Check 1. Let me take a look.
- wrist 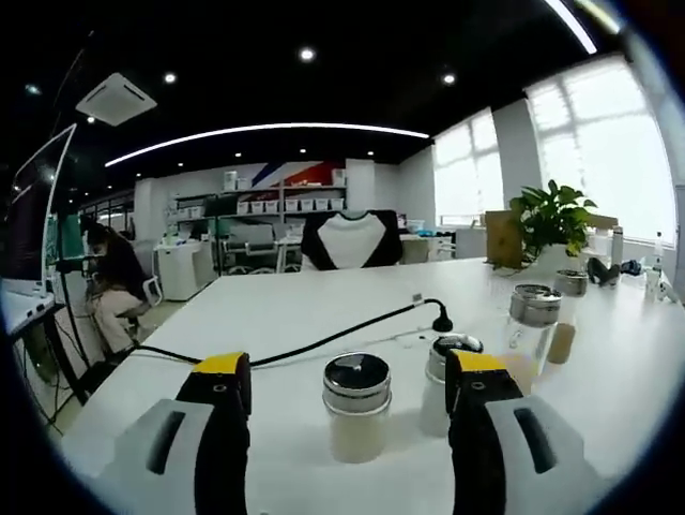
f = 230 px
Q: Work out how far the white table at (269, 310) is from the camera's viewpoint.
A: 0.46 metres
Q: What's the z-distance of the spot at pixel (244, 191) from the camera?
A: 4.47 metres
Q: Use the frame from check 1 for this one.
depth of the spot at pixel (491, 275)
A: 0.70 metres
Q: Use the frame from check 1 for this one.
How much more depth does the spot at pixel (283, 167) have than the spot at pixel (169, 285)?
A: 2.52 metres
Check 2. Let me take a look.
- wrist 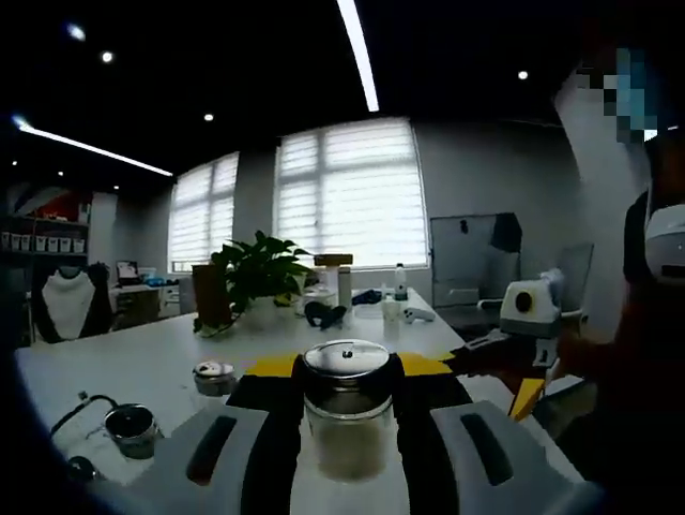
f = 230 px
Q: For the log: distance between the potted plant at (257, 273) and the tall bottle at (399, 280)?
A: 0.66 metres
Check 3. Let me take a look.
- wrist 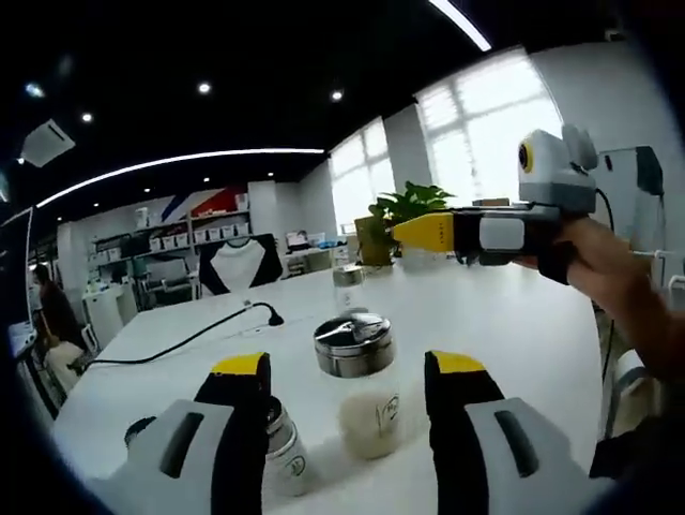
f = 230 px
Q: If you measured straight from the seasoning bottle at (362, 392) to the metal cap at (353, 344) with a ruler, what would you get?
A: 0.04 metres
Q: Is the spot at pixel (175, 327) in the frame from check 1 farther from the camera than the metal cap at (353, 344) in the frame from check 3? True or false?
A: True
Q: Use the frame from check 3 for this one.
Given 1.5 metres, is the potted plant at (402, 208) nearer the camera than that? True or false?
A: True
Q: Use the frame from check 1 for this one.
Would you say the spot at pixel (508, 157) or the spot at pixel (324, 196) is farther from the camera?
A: The spot at pixel (324, 196)
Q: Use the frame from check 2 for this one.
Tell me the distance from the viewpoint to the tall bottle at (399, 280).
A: 1.08 metres
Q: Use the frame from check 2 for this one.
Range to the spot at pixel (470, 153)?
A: 2.04 metres
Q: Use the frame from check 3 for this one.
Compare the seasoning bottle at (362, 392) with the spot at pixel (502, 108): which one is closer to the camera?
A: The seasoning bottle at (362, 392)
